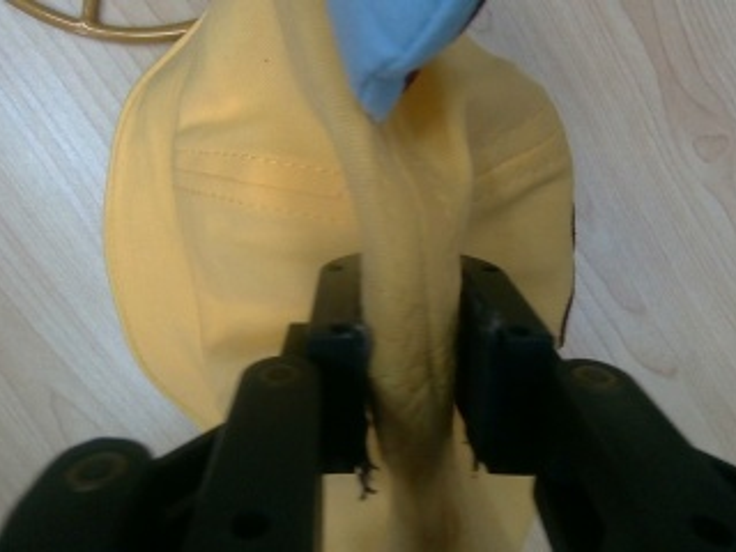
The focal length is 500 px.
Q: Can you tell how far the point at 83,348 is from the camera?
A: 19.6cm
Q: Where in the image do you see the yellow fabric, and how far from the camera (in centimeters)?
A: 219,208, 13.7cm
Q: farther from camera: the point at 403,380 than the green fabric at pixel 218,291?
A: Not in view
